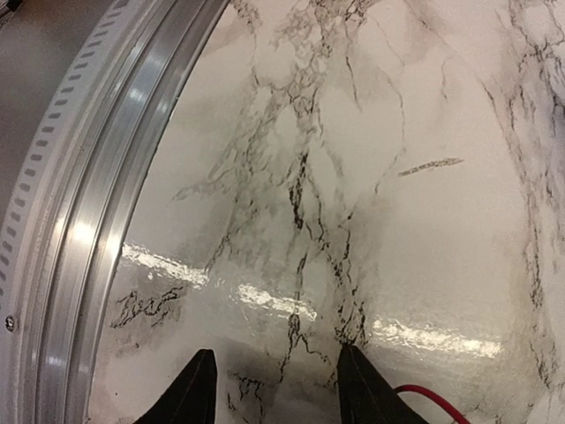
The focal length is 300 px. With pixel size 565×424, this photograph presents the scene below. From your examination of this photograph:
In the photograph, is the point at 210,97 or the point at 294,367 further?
the point at 210,97

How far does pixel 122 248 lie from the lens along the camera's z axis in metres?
0.128

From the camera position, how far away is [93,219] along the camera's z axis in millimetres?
138

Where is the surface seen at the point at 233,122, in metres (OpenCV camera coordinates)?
(-0.019, -0.039, 0.131)

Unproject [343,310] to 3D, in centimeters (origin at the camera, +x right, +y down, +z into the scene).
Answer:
(2.4, 3.5, 10.1)

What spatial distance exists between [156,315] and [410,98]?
14.1 cm

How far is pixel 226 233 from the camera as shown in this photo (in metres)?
0.118

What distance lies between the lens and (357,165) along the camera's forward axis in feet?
0.374

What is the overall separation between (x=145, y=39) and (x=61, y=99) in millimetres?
78

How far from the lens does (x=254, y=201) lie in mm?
119

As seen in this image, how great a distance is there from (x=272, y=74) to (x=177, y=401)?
134mm

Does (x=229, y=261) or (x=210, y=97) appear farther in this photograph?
(x=210, y=97)

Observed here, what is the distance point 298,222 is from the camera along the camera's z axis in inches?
4.44

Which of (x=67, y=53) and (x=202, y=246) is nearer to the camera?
(x=202, y=246)

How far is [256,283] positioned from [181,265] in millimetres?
33

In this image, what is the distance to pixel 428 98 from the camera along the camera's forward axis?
0.377ft

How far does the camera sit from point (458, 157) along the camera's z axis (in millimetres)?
106
